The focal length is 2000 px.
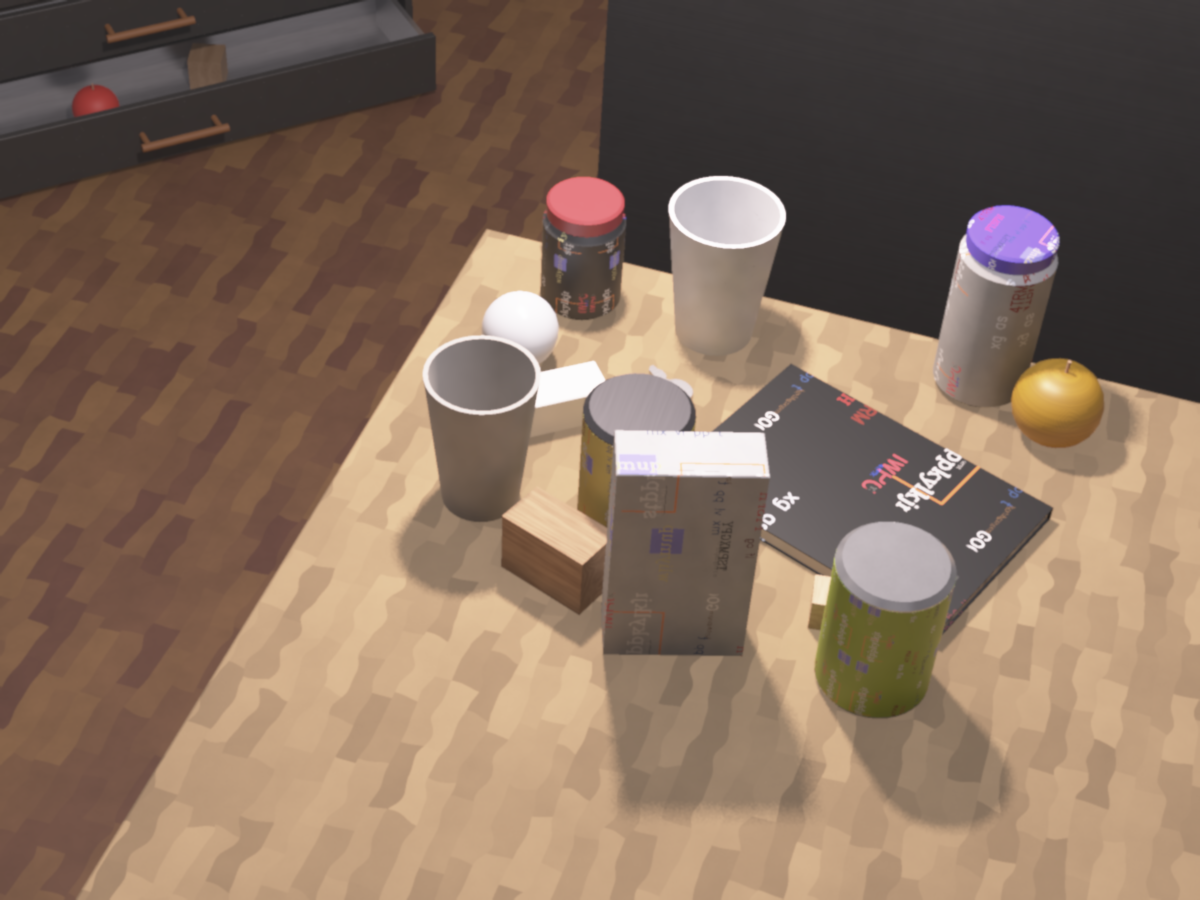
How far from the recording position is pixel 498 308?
4.772 feet

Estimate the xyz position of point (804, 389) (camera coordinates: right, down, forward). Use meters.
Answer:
(0.150, -0.044, 1.466)

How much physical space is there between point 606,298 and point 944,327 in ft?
0.833

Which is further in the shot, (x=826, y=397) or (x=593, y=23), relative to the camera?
(x=593, y=23)

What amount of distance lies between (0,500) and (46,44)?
715 mm

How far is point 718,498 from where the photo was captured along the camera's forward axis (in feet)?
3.913

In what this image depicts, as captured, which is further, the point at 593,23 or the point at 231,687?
the point at 593,23

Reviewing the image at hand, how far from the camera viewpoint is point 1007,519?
138.0 centimetres

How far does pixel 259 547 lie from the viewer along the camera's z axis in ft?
7.391

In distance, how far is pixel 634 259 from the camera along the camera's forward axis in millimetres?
2032

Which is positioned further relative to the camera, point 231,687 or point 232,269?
point 232,269

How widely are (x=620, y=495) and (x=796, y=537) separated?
0.210 meters

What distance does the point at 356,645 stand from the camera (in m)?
1.286

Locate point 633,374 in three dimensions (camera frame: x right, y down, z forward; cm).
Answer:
(2.2, -5.0, 132.2)

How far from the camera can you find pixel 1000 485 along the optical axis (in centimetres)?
140.4

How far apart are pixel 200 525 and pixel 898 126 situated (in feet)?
3.061

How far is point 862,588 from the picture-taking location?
1195mm
